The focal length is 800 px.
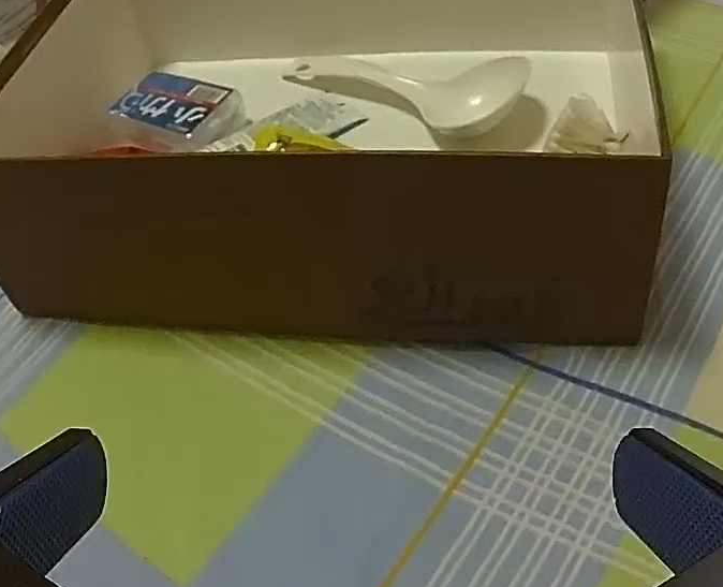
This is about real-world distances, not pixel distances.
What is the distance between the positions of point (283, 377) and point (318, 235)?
8.4 cm

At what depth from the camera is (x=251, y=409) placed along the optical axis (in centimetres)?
38.2

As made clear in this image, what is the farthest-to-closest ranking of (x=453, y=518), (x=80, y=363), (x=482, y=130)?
(x=482, y=130) → (x=80, y=363) → (x=453, y=518)

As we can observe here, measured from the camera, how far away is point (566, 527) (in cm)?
31.9

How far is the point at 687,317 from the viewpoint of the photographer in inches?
14.73

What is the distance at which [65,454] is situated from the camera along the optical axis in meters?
0.114

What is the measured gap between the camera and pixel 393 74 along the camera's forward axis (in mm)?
504

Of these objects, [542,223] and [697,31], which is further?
[697,31]

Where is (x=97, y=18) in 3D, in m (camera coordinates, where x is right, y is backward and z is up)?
(-0.181, -0.503, 0.186)

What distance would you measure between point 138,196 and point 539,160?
0.173 m

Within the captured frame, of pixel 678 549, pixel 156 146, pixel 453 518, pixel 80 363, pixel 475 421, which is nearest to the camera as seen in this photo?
pixel 678 549

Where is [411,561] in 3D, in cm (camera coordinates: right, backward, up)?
(2.1, -32.0, -11.1)

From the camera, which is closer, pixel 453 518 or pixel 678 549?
pixel 678 549

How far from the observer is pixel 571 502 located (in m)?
0.326

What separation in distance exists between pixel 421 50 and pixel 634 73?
20.9 cm

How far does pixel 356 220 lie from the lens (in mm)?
331

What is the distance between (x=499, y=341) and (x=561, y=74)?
22.1cm

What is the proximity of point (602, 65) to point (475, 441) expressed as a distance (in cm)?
28.9

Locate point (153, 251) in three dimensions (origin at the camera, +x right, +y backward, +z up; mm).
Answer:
(-98, -370, 19)

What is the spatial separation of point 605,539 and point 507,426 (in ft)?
0.233

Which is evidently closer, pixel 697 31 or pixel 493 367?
pixel 493 367

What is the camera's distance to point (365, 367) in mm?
389

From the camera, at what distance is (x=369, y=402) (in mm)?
377
